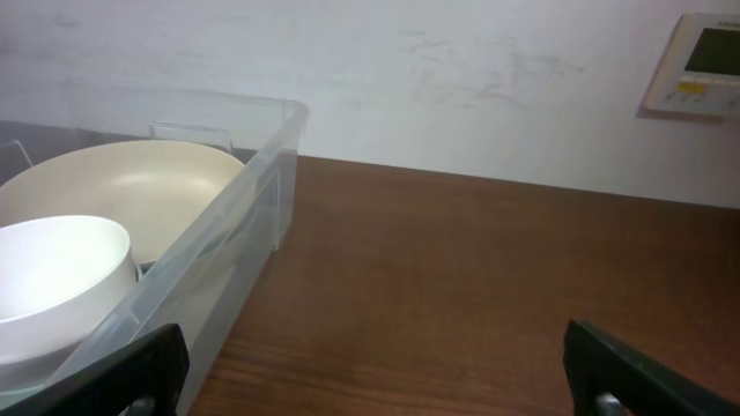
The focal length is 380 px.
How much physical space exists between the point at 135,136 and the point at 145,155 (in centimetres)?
4.2

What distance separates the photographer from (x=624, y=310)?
0.366 metres

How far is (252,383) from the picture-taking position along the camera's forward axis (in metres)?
0.267

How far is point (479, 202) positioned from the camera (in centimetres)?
53.6

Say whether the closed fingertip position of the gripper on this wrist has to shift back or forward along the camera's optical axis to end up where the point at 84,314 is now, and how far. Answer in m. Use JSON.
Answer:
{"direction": "forward", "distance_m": 0.066}

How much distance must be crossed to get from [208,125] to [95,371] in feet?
1.252

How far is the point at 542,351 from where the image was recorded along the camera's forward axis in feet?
1.027

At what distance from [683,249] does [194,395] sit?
0.571m

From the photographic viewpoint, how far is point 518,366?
0.297m

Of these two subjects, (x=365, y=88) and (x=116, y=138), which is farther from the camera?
(x=365, y=88)

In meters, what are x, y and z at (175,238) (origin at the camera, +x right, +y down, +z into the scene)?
(-0.187, 0.031, 0.365)

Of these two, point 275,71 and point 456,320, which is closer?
point 456,320

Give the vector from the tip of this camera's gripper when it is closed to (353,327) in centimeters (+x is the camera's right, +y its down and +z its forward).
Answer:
(-1.1, 6.8, 22.4)

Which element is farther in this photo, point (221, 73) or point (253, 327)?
point (221, 73)

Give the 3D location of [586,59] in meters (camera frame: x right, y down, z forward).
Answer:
(0.303, -0.203, 0.512)

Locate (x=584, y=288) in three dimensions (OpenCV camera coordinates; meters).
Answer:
(0.227, 0.085, 0.389)

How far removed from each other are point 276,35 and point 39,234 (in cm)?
45.1

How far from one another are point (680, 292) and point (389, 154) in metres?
0.412

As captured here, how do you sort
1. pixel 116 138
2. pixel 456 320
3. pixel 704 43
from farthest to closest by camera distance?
pixel 704 43
pixel 116 138
pixel 456 320

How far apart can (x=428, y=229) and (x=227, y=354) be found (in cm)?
27.0

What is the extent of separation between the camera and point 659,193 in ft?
1.938

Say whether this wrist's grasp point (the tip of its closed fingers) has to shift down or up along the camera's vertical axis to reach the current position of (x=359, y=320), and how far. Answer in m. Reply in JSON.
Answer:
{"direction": "down", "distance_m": 0.064}

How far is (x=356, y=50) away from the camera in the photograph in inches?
21.58

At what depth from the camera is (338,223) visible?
46.0 centimetres

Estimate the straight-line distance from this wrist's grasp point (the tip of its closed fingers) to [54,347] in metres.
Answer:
0.144

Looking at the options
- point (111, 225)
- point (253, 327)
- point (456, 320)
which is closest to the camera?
point (111, 225)

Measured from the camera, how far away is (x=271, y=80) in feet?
1.915
